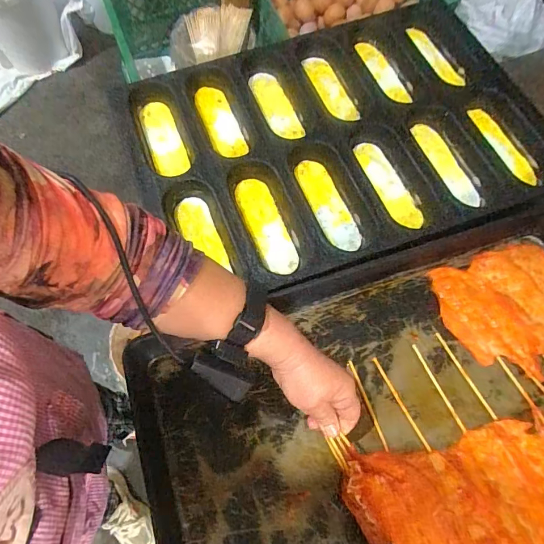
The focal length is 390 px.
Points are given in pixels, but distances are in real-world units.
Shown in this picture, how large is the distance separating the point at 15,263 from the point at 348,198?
1.553 feet

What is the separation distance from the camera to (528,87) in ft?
2.544

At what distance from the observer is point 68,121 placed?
1599mm

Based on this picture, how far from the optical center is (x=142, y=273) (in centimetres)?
30.3

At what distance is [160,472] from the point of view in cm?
43.1

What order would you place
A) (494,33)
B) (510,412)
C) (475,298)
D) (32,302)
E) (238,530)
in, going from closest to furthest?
(32,302) → (238,530) → (510,412) → (475,298) → (494,33)

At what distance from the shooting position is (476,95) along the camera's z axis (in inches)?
26.25

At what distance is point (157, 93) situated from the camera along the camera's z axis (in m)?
0.632

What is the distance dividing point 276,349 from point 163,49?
0.820 metres

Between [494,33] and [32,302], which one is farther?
[494,33]

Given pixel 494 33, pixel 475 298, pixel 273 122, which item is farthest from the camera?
pixel 494 33

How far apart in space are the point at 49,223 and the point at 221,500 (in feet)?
1.146

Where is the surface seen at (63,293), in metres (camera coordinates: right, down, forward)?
(-0.157, 0.016, 0.275)

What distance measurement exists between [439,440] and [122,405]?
76.7cm

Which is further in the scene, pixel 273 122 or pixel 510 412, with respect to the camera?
pixel 273 122

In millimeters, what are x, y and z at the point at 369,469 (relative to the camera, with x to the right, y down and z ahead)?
(92, 192, 391)

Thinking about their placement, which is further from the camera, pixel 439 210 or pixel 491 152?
pixel 491 152

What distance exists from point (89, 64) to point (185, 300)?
63.79 inches

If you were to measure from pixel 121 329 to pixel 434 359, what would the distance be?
2.502 feet

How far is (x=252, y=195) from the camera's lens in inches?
23.22

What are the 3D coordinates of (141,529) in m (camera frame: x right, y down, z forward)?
(-0.347, 0.679, 0.985)

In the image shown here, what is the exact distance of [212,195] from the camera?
0.562 metres

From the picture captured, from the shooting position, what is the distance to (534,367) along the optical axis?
50.8cm
